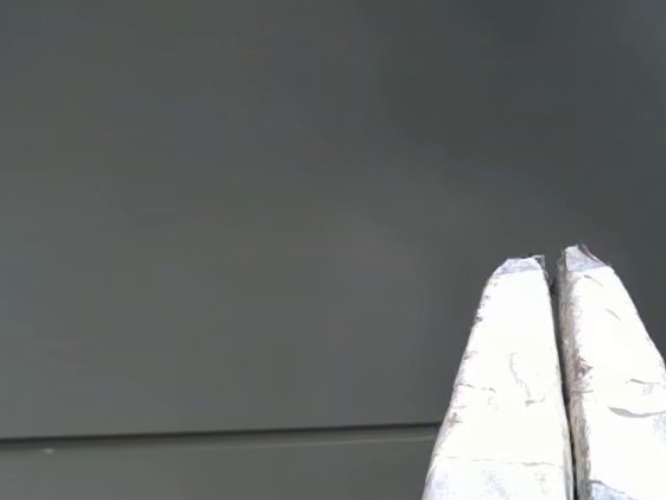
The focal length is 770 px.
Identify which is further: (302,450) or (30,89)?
(302,450)

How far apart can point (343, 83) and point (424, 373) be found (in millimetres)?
151

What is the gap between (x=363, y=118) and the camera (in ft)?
0.91

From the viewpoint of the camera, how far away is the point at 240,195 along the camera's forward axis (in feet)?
1.00

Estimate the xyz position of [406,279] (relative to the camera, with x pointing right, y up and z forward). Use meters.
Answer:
(0.032, -0.013, 0.325)

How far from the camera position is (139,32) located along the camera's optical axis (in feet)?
0.87

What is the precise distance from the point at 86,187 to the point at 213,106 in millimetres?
61

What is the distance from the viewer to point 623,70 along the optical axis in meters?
0.26

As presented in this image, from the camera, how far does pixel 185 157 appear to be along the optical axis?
0.29 meters

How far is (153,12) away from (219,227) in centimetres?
8.4

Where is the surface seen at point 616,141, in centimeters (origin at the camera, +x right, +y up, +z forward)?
(10.5, 4.1, 27.5)

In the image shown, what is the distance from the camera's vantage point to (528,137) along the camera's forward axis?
10.91 inches

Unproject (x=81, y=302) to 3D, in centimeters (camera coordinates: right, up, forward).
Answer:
(-10.1, -2.3, 34.2)

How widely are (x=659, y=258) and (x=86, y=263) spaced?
234mm

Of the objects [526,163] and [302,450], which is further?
[302,450]

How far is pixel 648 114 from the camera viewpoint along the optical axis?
0.27 metres

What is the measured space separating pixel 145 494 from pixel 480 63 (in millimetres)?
294

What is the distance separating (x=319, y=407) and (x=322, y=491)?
0.226 ft

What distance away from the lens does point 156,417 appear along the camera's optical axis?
1.267 ft

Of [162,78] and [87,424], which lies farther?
[87,424]

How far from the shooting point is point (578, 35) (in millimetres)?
250
